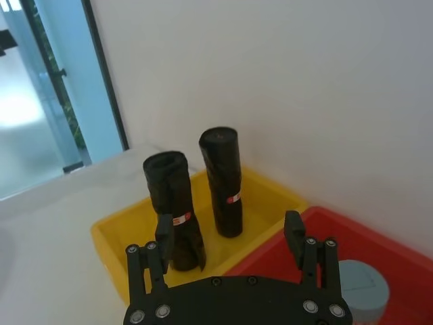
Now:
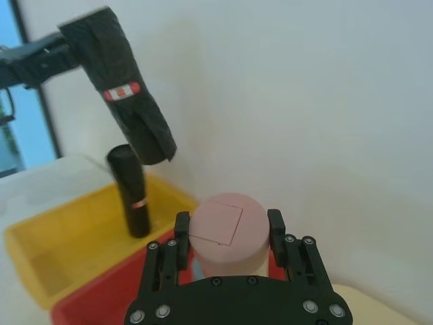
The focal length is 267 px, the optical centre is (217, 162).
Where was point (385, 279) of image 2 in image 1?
out of view
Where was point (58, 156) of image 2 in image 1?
[126, 147]
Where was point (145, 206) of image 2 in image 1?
[239, 201]
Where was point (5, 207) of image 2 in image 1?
[84, 200]
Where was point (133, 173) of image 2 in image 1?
[230, 161]
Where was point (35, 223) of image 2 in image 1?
[120, 220]
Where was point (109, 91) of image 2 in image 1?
moved
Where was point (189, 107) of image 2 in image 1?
[301, 75]
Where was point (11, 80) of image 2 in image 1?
moved
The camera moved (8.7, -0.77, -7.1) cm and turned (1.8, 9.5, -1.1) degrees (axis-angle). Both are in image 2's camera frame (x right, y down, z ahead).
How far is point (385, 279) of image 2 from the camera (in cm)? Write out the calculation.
In image 1: out of view, so can't triangulate
Depth ≈ 27.6 cm
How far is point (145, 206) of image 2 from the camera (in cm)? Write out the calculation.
In image 1: (239, 201)
Lens distortion: small
Without the rotation = (239, 201) rotated by (-1.8, -9.5, 1.1) degrees = (194, 210)
Disparity in x = 194 - 145 = 49 px
Pixels from centre = 194 - 217 = -23 px
Depth = (focal length × move right - pixels from centre × move ahead) / disparity = (267 × 8.7 - (-23) × (-7.1)) / 49 = (2322.9 - 163.3) / 49 = 2159.6 / 49 = 44.1 cm
